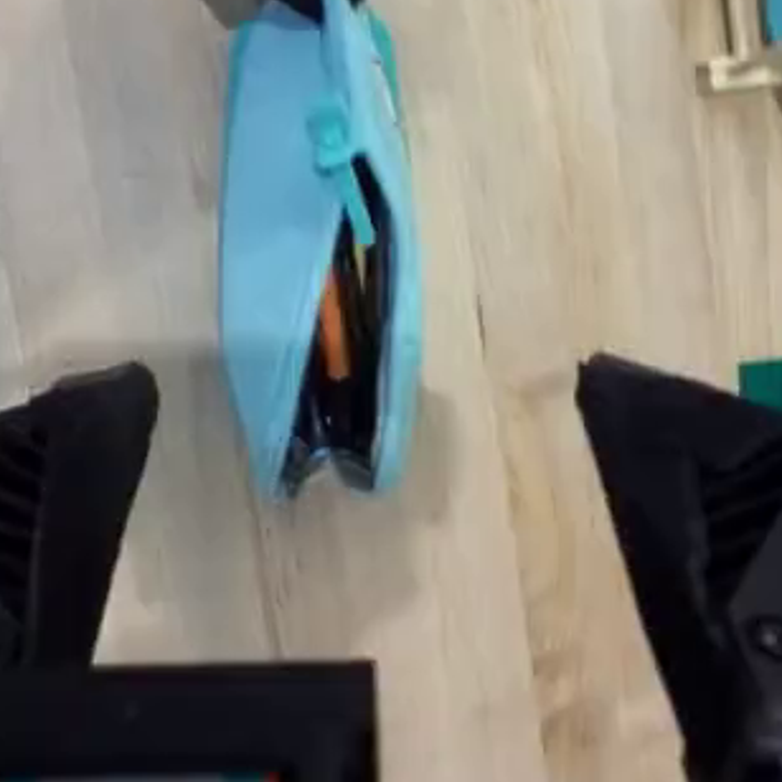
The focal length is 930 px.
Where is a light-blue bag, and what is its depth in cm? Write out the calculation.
Pixel: (313, 97)
Edges: (319, 26), (319, 463)
Apparent size = 463 - 26 = 437 px
Physical size ≈ 19.0 cm
Distance from the camera = focal length · physical size / apparent size = 930 · 19.0 / 437 = 40.4 cm
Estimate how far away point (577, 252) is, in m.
0.50
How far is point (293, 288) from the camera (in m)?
0.38
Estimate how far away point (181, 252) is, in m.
0.45
